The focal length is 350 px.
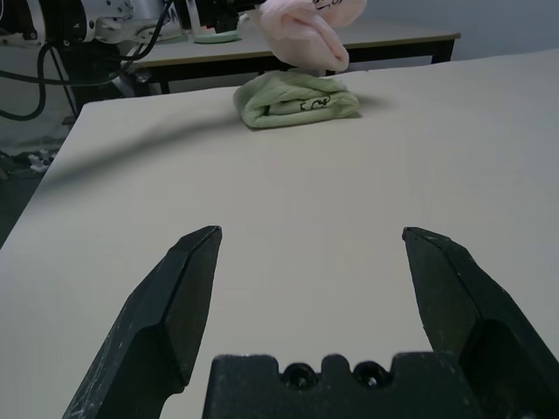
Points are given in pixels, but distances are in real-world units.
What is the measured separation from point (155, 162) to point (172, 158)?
0.81 inches

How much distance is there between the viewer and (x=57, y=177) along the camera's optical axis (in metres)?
0.371

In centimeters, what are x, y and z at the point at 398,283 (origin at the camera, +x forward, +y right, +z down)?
(23.1, 8.4, 4.8)

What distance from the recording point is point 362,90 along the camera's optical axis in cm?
64.7

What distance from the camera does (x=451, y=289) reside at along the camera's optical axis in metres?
0.090

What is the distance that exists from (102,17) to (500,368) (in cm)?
43.4

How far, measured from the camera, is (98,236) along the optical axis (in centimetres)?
28.1

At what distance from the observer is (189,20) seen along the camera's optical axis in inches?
15.75

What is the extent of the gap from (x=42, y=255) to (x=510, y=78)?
0.870 metres

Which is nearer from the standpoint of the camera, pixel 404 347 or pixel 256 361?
pixel 256 361

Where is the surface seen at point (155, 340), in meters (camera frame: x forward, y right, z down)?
(0.077, -0.027, 0.029)

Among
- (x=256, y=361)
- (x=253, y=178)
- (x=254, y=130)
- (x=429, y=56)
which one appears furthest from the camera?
(x=429, y=56)

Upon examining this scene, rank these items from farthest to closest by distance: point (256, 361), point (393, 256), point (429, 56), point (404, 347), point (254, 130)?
point (429, 56)
point (254, 130)
point (393, 256)
point (404, 347)
point (256, 361)

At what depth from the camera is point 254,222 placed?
29.3 cm

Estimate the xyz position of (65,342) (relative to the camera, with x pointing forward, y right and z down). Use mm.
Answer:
(197, -120, 76)

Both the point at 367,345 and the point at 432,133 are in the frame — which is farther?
the point at 432,133

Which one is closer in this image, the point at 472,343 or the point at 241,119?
the point at 472,343

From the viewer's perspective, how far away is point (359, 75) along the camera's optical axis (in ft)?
2.483

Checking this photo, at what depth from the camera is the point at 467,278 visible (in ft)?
0.283

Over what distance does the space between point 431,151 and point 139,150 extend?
0.358 metres

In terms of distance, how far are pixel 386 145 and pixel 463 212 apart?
15.5cm

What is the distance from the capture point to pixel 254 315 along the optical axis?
0.211m

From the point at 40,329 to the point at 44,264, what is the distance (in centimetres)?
6.5
